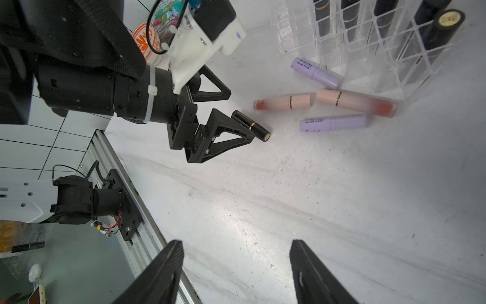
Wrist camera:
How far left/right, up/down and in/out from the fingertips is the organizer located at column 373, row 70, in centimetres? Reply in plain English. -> 18.8 cm right, 7.7 cm up and 19.5 cm forward in the hand's frame.
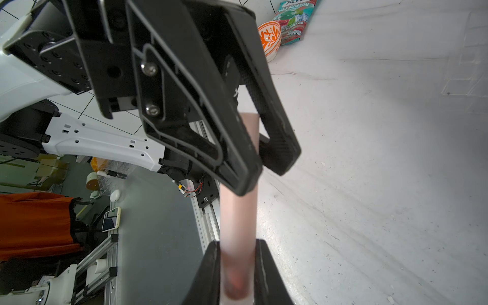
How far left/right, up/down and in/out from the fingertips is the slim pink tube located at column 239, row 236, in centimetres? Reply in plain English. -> 0.1 cm right, 1.7 cm up and 0.5 cm back in the hand's frame.
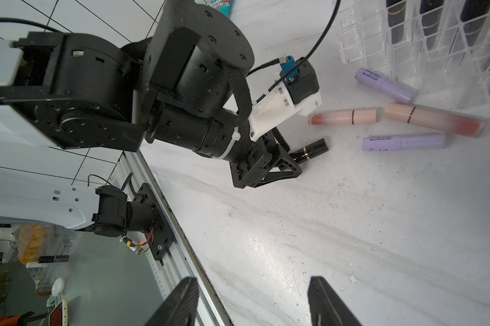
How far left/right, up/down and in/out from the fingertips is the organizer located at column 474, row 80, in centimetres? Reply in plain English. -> 25.3 cm right, 7.4 cm up and 19.0 cm forward in the hand's frame.
